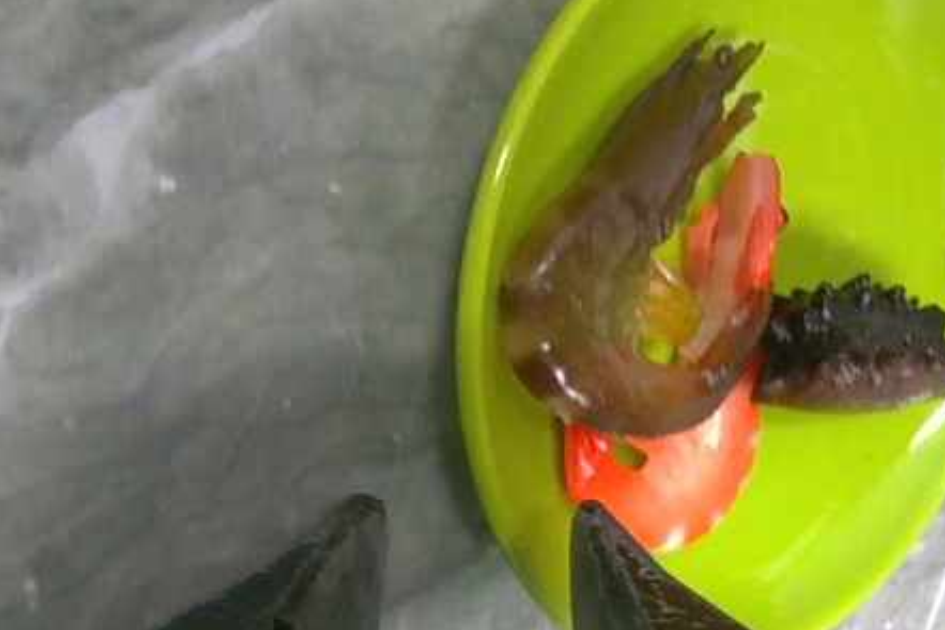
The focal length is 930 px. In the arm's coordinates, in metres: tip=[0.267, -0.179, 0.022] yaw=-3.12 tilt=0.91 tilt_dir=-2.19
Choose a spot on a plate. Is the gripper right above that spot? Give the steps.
Plate: pixel (871, 77)
Where the gripper would land: (472, 511)
Offset right in the image ≈ 0.097 m
Offset up in the image ≈ 0.075 m
Image right, in the arm's axes = (cos(yaw), sin(yaw)) = (cos(-3.12), sin(-3.12)) = (-1.000, -0.022)
Image up, in the arm's axes = (-sin(yaw), cos(yaw)) = (0.022, -1.000)
Move = offset right * image right + offset up * image up = 0.097 * (-1.000, -0.022) + 0.075 * (0.022, -1.000) = (-0.095, -0.077) m
New position = tip + move = (0.267, -0.179) + (-0.095, -0.077) = (0.172, -0.256) m
Distance to move = sqrt((-0.095)^2 + (-0.077)^2) = 0.122 m
Lined up (within 0.02 m)? 0.122 >= 0.02, so no
